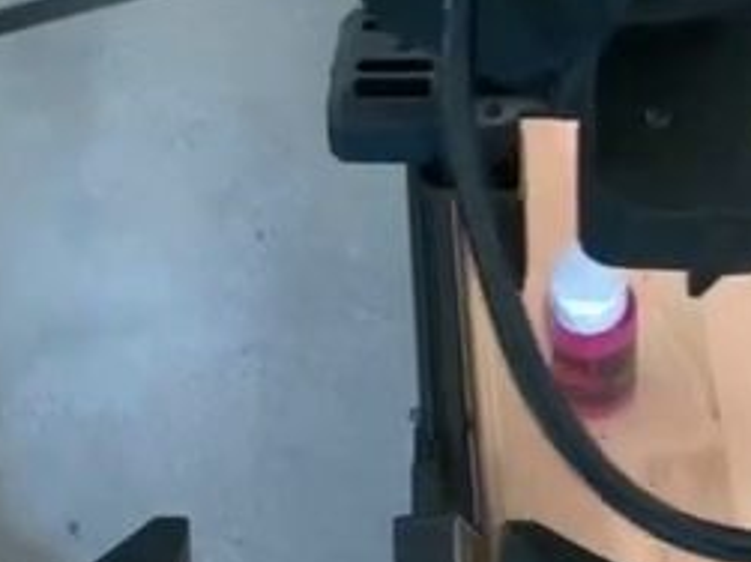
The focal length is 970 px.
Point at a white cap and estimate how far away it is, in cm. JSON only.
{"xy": [602, 303], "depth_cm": 33.6}
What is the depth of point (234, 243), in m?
1.556
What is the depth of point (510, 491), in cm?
42.0
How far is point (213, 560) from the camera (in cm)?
136.4
